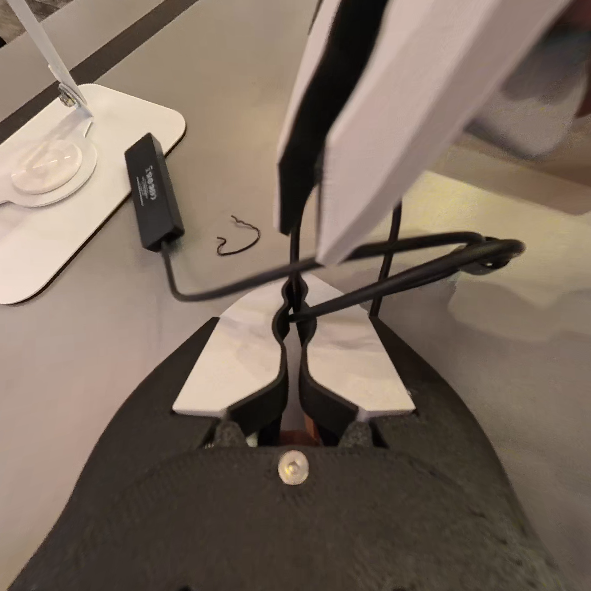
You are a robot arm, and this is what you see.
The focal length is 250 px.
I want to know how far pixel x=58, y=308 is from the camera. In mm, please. approx. 184 millimetres
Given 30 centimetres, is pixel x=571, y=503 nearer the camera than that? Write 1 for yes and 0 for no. 1
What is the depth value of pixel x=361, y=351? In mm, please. approx. 80 millimetres
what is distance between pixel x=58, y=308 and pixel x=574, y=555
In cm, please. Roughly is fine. approx. 33 centimetres
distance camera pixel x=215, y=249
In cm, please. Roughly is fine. approx. 19 centimetres
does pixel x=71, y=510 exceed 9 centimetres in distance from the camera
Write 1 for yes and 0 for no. 0
